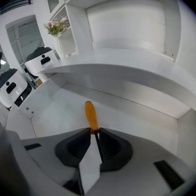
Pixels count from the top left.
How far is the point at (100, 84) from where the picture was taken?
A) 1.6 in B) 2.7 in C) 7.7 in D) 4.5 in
C)

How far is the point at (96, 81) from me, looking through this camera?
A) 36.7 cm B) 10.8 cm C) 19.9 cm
C)

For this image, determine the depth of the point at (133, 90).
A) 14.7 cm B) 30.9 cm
A)

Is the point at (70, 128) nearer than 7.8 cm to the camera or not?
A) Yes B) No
B)

